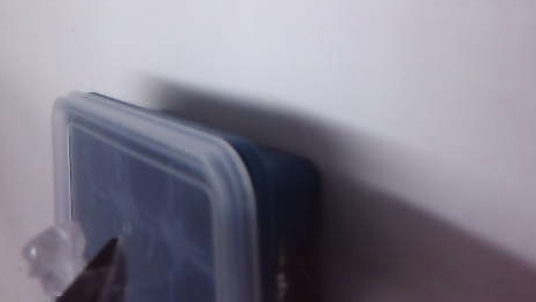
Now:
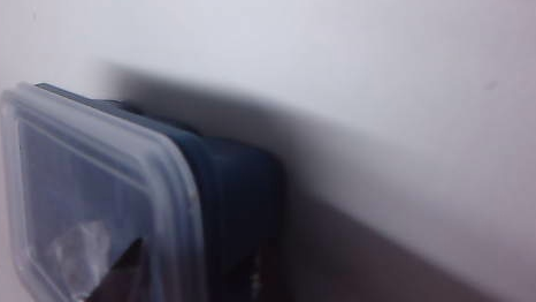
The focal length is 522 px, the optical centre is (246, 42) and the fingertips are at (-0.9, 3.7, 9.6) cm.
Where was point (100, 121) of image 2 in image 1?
[157, 126]
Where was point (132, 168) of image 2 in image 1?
[193, 167]
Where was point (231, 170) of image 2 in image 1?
[277, 172]
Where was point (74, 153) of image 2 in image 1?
[128, 154]
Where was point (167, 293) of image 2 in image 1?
[224, 282]
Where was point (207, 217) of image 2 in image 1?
[260, 212]
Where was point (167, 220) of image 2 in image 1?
[226, 213]
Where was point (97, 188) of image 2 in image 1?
[150, 185]
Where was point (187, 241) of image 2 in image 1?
[243, 233]
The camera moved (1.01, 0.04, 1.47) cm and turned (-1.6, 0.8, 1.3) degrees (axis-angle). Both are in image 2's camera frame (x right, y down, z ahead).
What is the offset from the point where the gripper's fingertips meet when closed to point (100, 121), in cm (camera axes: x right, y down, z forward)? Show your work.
In image 1: (157, 126)
Lens distortion: small
Without the rotation = (157, 126) rotated by (1.6, -0.8, -1.3) degrees = (152, 113)
Disparity in x = 152 − 100 = 52 px
Pixels from centre = 152 − 246 = -94 px
Depth = (focal length × move right − pixels from centre × move ahead) / disparity = (522 × 1.01 − (-94) × 1.47) / 52 = (527.22 − (-138.18)) / 52 = 665.4 / 52 = 12.8 cm
Right of the camera = (x − centre x) × depth / focal length = (100 − 246) × 12.8 / 522 = -3.6 cm
Down from the camera = (y − centre y) × depth / focal length = (121 − 42) × 12.8 / 522 = 1.9 cm
Offset = (right, down, depth) − fingertips = (-3.6, 1.9, 12.8) − (-0.9, 3.7, 9.6) = (-2.7, -1.8, 3.2) cm
Between the fingers? no
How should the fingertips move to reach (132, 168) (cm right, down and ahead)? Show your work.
In image 1: (193, 167)
Lens distortion: small
Without the rotation = (193, 167) rotated by (1.6, -0.8, -1.3) degrees = (189, 153)
Disparity in x = 189 − 132 = 57 px
Pixels from centre = 189 − 246 = -57 px
Depth = (focal length × move right − pixels from centre × move ahead) / disparity = (522 × 1.01 − (-57) × 1.47) / 57 = (527.22 − (-83.79)) / 57 = 611.01 / 57 = 10.7 cm
Right of the camera = (x − centre x) × depth / focal length = (132 − 246) × 10.7 / 522 = -2.3 cm
Down from the camera = (y − centre y) × depth / focal length = (168 − 42) × 10.7 / 522 = 2.6 cm
Offset = (right, down, depth) − fingertips = (-2.3, 2.6, 10.7) − (-0.9, 3.7, 9.6) = (-1.4, -1.1, 1.1) cm
Between the fingers? no
